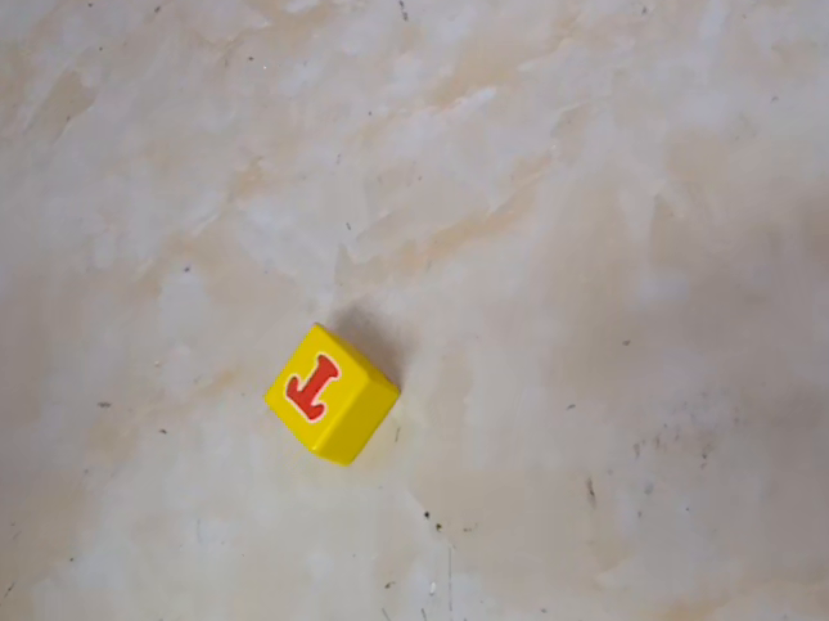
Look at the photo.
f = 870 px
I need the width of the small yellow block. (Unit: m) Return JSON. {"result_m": 0.033}
